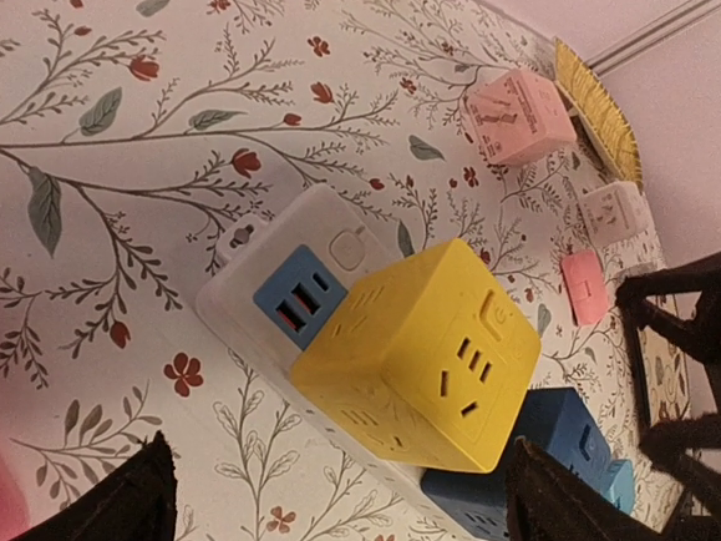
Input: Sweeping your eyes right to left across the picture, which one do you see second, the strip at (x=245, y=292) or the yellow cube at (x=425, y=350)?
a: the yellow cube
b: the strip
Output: b
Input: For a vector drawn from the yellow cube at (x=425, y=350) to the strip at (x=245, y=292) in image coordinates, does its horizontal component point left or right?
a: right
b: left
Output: b
